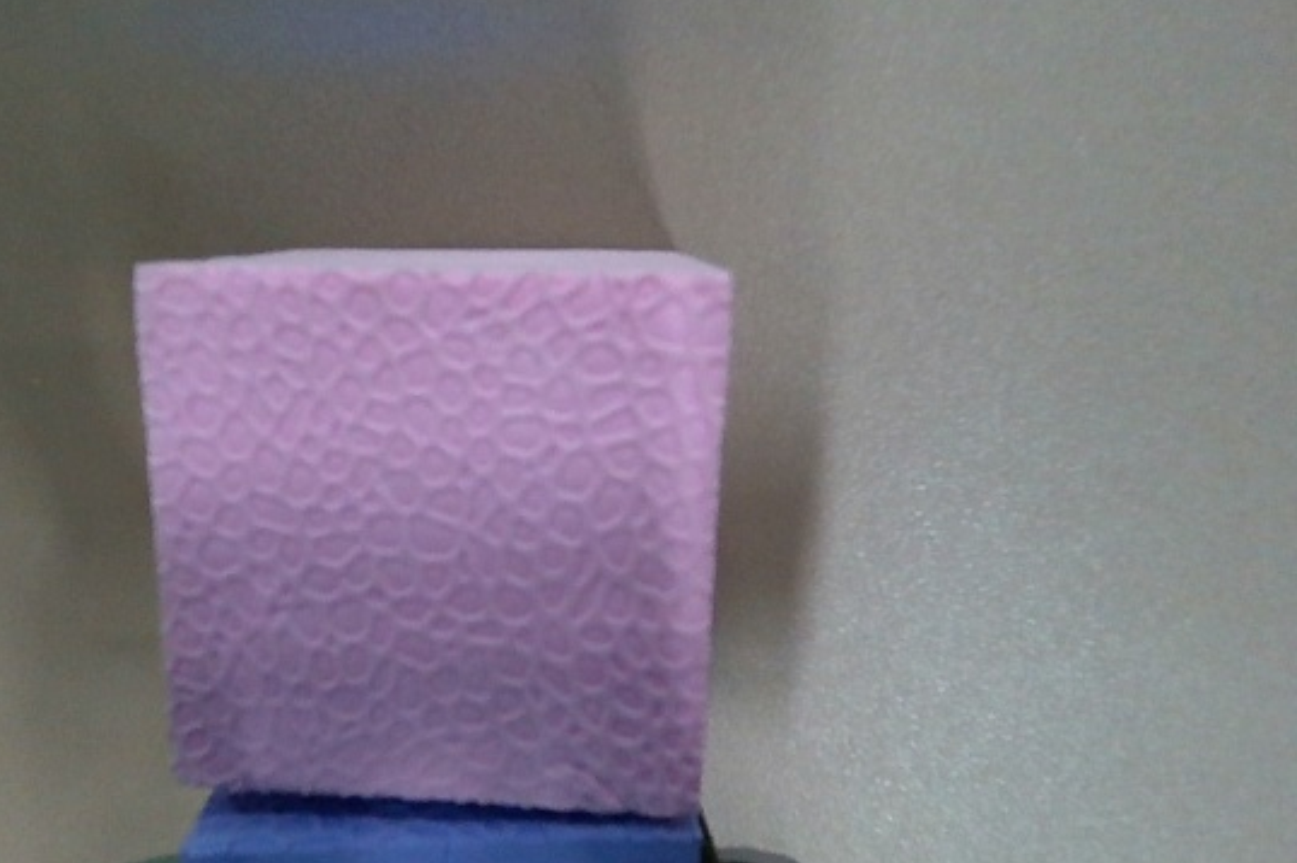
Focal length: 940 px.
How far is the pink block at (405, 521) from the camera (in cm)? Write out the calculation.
True size ~ 6.1 cm
Edge pixels: (151, 510), (713, 536)
Apparent size = sqrt((713 - 151)**2 + (536 - 510)**2) = 563 px
Distance from the camera = focal length * true size / apparent size = 940 * 6.1 / 563 = 10.2 cm
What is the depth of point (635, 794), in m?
0.103
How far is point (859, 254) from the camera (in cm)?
14.5
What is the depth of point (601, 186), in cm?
14.8
